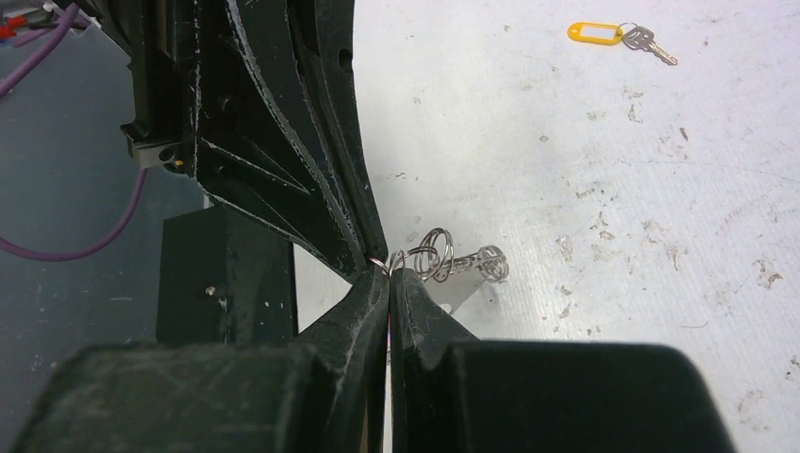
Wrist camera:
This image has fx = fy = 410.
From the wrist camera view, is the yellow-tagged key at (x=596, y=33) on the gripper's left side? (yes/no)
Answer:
no
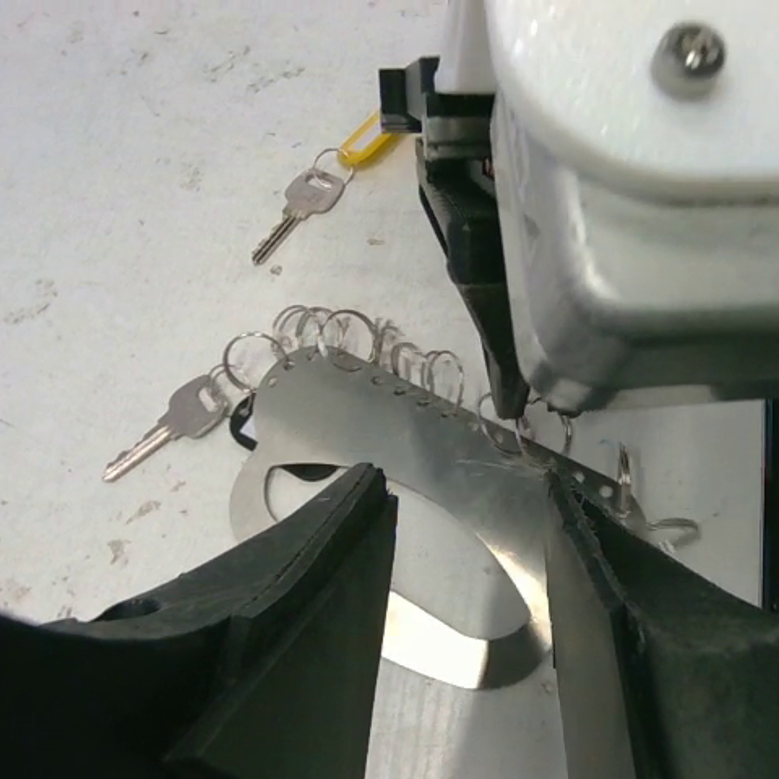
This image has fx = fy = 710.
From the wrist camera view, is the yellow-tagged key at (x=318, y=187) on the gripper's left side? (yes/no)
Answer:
yes
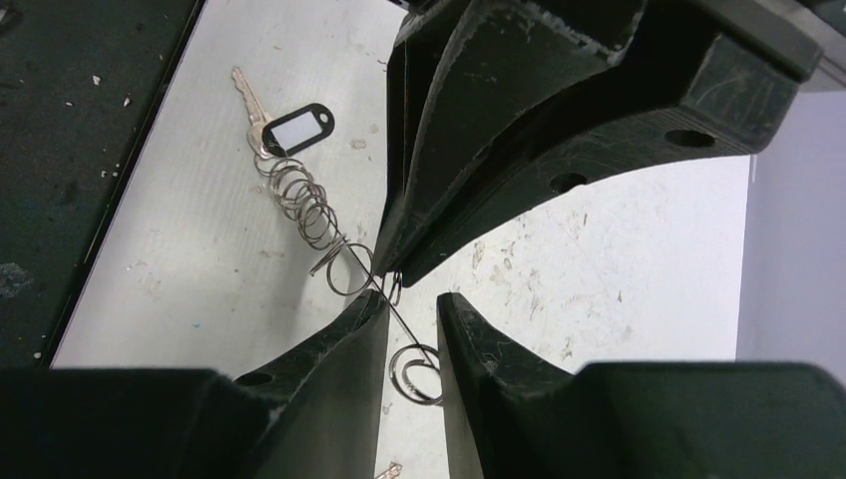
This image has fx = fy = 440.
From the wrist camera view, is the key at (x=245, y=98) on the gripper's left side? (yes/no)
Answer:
yes
